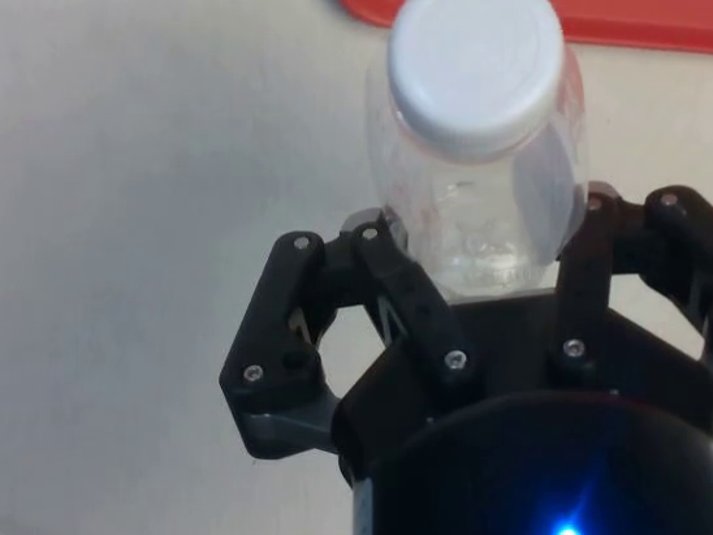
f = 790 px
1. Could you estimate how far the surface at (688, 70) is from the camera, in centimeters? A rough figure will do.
about 43 centimeters
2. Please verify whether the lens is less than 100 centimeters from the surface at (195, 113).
yep
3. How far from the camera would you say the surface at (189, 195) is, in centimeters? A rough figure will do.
about 45 centimeters
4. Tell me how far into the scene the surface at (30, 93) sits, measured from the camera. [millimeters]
about 418 millimeters
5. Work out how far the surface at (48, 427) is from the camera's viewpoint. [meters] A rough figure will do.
about 0.52 meters
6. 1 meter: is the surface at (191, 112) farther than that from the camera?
nope
